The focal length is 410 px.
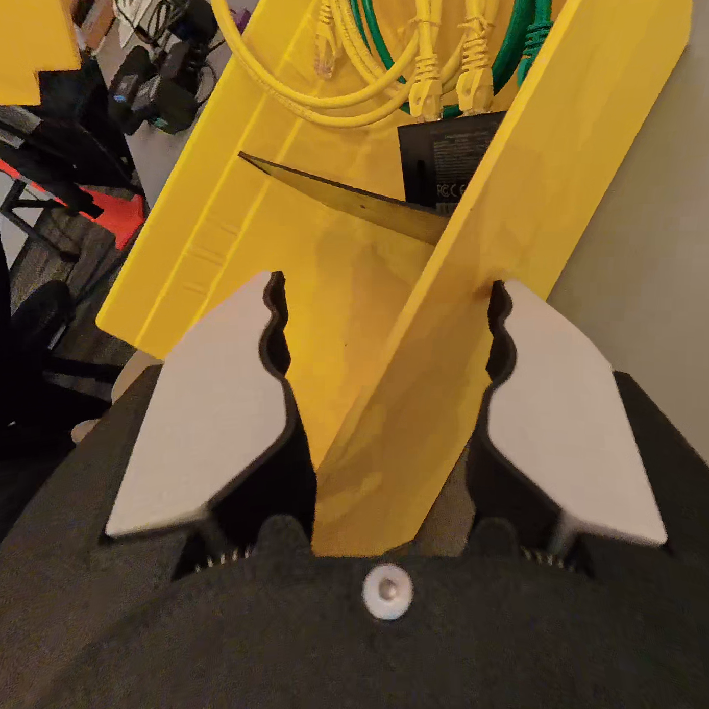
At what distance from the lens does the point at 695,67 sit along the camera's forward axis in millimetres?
156

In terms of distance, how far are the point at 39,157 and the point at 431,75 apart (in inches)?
81.77

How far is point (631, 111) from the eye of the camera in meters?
0.14

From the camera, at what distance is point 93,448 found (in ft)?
0.25

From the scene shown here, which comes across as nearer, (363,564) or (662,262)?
(363,564)

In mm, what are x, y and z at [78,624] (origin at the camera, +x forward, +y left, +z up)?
(56, 32, -31)

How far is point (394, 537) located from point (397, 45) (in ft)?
0.87

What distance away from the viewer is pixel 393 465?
14.5 centimetres

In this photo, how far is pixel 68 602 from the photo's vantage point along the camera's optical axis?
5.8 centimetres

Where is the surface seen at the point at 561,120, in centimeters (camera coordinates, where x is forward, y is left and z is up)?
(11.4, -6.4, 7.3)

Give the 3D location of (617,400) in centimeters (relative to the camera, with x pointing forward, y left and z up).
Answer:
(7.8, -5.2, -0.8)

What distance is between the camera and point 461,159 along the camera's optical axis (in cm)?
15.8

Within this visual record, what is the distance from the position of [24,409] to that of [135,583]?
0.58 meters

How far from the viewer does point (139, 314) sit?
9.94 inches

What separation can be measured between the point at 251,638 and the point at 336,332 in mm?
207

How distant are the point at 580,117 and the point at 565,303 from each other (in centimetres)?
8.1

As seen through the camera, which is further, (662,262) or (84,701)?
(662,262)

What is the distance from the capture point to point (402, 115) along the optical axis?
0.24m

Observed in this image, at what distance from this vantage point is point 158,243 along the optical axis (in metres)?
0.24

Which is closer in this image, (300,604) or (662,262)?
(300,604)

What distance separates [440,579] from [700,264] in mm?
167
